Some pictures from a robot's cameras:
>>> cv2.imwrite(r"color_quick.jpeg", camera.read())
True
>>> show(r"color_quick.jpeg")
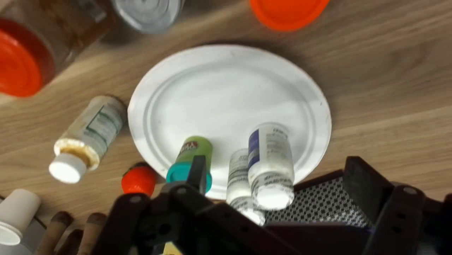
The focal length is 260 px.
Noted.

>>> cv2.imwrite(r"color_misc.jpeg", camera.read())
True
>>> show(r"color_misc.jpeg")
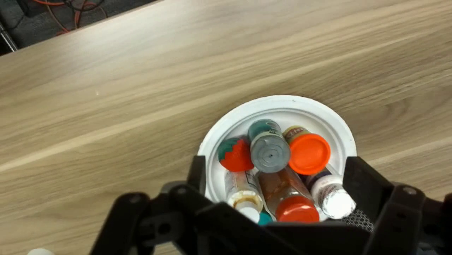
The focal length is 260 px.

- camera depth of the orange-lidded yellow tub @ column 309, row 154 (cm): 30.2
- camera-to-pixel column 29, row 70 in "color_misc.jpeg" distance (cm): 31.2
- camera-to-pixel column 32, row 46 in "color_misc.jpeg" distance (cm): 30.5
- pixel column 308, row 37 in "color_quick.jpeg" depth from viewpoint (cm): 22.9
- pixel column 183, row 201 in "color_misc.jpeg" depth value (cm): 10.8
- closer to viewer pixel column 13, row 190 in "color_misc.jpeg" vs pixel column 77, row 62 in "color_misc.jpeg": pixel column 77, row 62 in "color_misc.jpeg"
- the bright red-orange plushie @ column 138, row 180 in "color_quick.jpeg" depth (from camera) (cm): 33.0
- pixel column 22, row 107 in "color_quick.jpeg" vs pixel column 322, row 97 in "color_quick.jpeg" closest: pixel column 322, row 97 in "color_quick.jpeg"
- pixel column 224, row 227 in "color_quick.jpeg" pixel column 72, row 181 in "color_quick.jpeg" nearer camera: pixel column 224, row 227 in "color_quick.jpeg"
